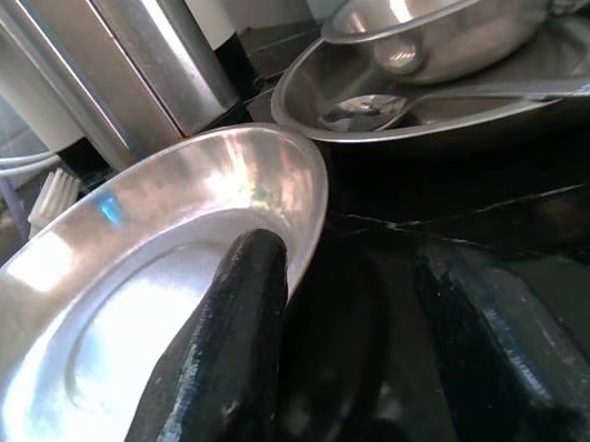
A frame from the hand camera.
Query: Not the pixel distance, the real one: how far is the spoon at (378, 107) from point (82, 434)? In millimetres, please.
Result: approx. 187 millimetres
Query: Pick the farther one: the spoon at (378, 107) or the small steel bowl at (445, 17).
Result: the spoon
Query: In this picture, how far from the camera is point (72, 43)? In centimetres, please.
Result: approx. 27 centimetres
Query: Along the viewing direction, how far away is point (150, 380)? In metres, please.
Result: approx. 0.06 metres
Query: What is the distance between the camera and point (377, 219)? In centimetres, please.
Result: approx. 17 centimetres
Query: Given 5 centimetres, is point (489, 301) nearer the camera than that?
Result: no
